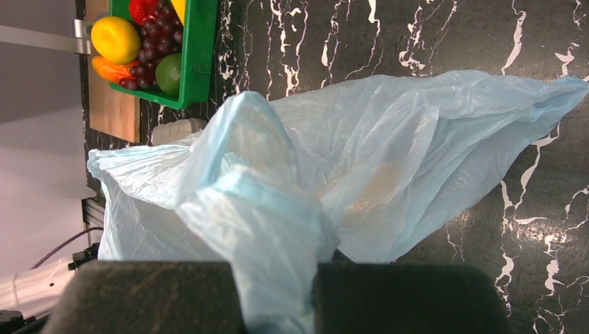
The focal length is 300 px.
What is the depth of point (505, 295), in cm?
29.9
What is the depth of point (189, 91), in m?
0.47
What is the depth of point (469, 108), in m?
0.22
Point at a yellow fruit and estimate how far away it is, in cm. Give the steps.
Position in the image: (113, 35)
Endpoints: (101, 54), (131, 24)
Apparent size = sqrt((131 - 101)^2 + (54 - 24)^2) = 42 px
Actual size: about 7.1 cm
Distance = focal length * actual size / apparent size = 300 * 7.1 / 42 = 50.7 cm
